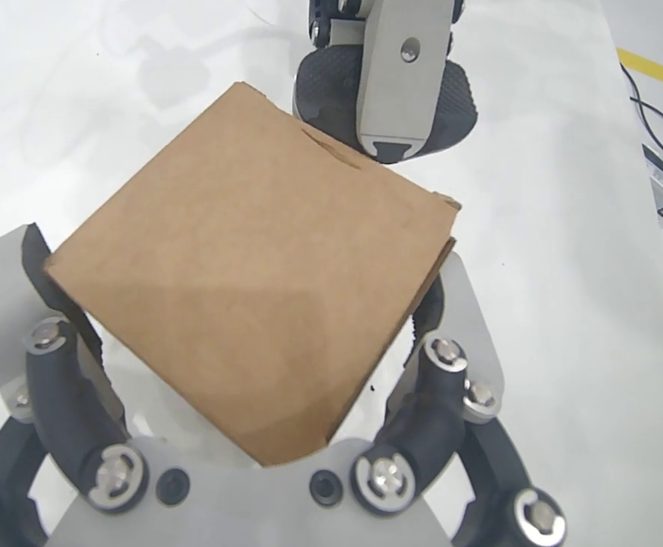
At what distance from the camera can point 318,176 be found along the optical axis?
0.339 ft

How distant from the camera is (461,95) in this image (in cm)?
11.5

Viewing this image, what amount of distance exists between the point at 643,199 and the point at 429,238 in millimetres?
256

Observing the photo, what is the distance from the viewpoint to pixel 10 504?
0.061 meters

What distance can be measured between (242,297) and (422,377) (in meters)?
0.045

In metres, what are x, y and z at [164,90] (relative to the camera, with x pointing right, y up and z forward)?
(-0.098, 0.109, 0.189)

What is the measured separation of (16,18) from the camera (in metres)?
0.170

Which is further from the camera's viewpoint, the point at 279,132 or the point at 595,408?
the point at 595,408

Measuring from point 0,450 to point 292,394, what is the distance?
0.066 metres

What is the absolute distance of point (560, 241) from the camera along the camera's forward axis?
9.51 inches

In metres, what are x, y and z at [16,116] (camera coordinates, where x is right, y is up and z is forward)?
(-0.172, 0.086, 0.156)

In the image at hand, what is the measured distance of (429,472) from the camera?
2.80 inches

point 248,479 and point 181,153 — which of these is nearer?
point 248,479

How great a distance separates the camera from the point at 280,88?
0.701ft

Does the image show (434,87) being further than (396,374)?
No

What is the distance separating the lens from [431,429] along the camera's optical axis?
0.076 meters

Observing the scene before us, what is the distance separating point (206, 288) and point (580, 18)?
0.429 meters
